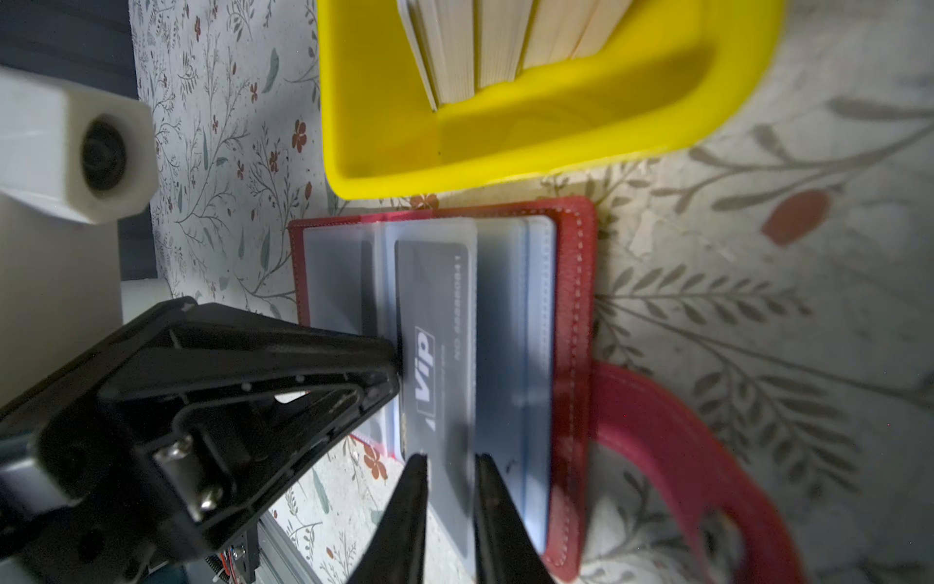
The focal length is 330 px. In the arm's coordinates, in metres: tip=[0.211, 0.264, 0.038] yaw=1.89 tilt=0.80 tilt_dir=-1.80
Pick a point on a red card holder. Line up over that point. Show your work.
Red card holder: pixel (572, 213)
Where the gripper would land: (459, 462)
Error right in the picture: about 0.027 m
Error up in the picture: about 0.068 m
Picture right, in the arm's axes = (cos(yaw), sin(yaw)) = (cos(1.89), sin(1.89)) = (-0.314, 0.949)
Picture up, in the arm's axes = (-sin(yaw), cos(yaw)) = (-0.949, -0.314)
Move = error right * picture right + error up * picture up = 0.027 * (-0.314, 0.949) + 0.068 * (-0.949, -0.314) = (-0.073, 0.004) m
Goal = tip + move = (0.211, 0.264) + (-0.073, 0.004) = (0.138, 0.268) m
Length of the move = sqrt((-0.073)^2 + 0.004^2) = 0.073 m
Lined up before the move (within 0.02 m)? 0.073 >= 0.02, so no
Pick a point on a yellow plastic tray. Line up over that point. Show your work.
Yellow plastic tray: pixel (552, 106)
Where the gripper would land: (459, 462)
Error right in the picture: about 0.019 m
Error up in the picture: about 0.097 m
Picture right, in the arm's axes = (cos(yaw), sin(yaw)) = (cos(1.89), sin(1.89)) = (-0.314, 0.949)
Picture up, in the arm's axes = (-sin(yaw), cos(yaw)) = (-0.949, -0.314)
Move = error right * picture right + error up * picture up = 0.019 * (-0.314, 0.949) + 0.097 * (-0.949, -0.314) = (-0.098, -0.012) m
Goal = tip + move = (0.211, 0.264) + (-0.098, -0.012) = (0.113, 0.252) m
Length of the move = sqrt((-0.098)^2 + (-0.012)^2) = 0.099 m
Lined up before the move (within 0.02 m)? 0.099 >= 0.02, so no
